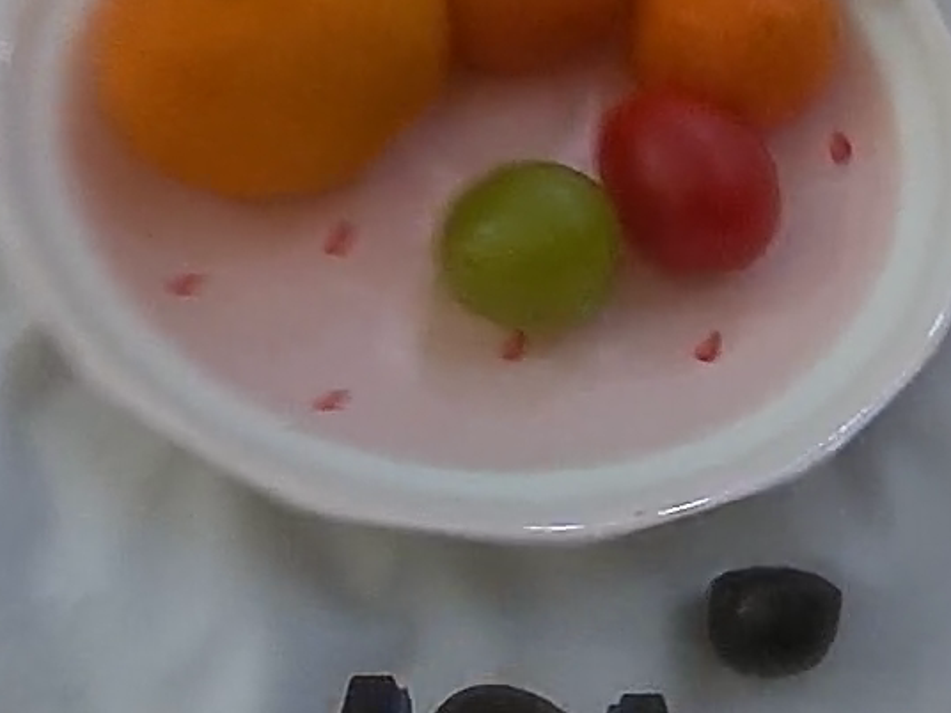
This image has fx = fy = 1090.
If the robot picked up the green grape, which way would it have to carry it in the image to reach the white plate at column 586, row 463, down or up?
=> Down
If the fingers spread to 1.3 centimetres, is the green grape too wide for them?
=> Yes
